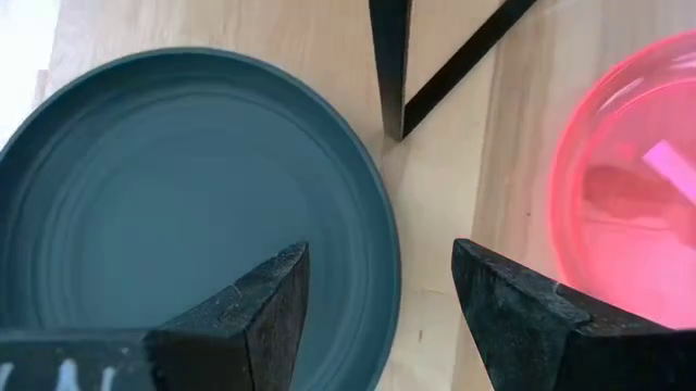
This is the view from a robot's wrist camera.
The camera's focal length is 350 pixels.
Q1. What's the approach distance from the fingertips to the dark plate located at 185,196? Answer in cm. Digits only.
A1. 6.8

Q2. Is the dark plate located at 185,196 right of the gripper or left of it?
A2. left

